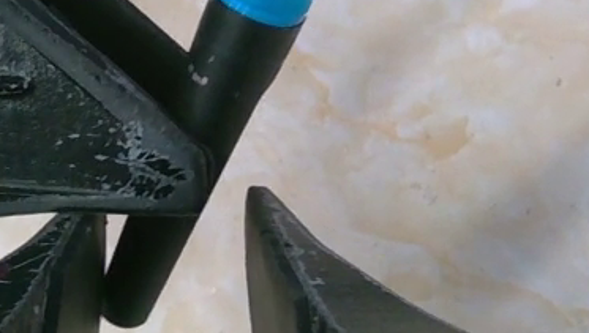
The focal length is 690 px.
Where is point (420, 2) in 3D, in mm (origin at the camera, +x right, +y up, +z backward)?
(54, 72, -302)

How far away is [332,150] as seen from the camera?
296mm

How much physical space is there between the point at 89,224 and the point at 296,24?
5.0 centimetres

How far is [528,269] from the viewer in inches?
10.30

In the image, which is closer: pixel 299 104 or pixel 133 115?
pixel 133 115

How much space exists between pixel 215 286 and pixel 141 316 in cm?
15.5

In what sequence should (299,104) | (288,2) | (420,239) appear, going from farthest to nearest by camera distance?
1. (299,104)
2. (420,239)
3. (288,2)

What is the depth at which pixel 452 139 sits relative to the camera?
28.2 centimetres

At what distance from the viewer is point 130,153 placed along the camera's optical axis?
0.376 ft

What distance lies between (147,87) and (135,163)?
0.059ft

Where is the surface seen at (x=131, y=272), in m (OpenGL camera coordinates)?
(-0.032, -0.021, -0.134)

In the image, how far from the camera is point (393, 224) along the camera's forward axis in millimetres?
280

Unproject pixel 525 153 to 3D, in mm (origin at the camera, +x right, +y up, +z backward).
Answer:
(86, 6, -273)

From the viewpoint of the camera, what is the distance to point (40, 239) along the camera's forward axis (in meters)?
0.107

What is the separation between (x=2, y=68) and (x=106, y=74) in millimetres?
18

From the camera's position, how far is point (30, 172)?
0.383ft

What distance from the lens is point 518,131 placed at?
0.276 metres

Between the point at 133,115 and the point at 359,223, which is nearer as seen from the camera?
the point at 133,115

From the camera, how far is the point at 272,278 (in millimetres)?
109

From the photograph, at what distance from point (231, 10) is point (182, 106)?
2.0 cm

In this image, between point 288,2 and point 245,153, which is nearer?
point 288,2

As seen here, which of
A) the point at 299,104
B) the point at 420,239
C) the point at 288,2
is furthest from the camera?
the point at 299,104
